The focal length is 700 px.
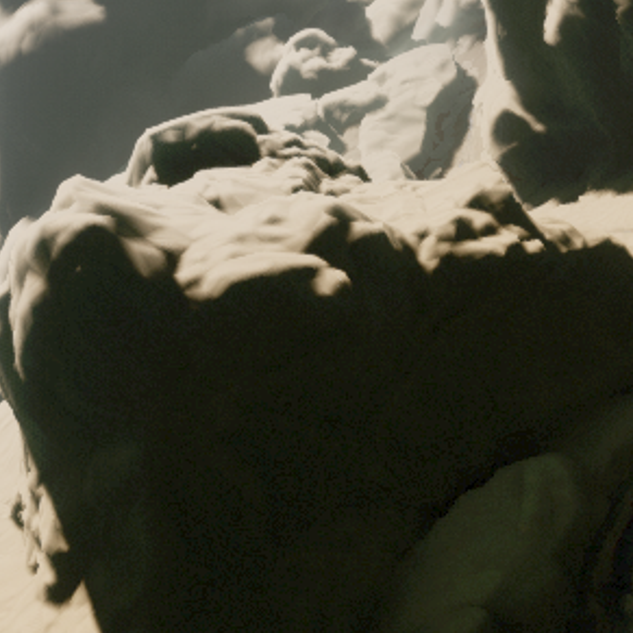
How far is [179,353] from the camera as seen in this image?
477 inches

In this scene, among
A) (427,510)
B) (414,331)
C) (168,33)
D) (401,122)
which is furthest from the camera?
(168,33)

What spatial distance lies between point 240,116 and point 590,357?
11591 mm

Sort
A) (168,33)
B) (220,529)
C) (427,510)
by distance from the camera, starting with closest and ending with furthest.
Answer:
1. (220,529)
2. (427,510)
3. (168,33)

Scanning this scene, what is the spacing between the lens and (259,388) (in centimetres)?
1317

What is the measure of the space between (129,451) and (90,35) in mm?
80531

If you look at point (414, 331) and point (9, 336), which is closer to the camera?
point (9, 336)

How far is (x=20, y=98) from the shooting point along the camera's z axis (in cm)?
8561

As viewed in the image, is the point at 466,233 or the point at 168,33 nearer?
the point at 466,233

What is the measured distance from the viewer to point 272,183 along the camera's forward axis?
56.3ft

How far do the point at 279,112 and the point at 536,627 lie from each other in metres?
54.9

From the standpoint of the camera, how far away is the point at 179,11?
88.9 meters

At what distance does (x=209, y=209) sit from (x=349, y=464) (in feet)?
19.0

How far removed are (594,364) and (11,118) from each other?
271 feet

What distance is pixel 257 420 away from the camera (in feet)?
43.9

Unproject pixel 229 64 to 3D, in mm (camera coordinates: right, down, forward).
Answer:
(-7997, -24972, 81512)

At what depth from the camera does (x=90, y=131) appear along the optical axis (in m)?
84.1

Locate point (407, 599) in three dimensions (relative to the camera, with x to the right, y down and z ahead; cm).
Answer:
(177, 559, 1295)

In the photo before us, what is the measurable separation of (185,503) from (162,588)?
1.52 metres

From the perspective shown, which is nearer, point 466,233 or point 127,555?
point 127,555

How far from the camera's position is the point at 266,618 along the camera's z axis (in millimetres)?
12599

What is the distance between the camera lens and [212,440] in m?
13.2

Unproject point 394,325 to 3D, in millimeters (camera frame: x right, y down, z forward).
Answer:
(1597, 234, 13966)
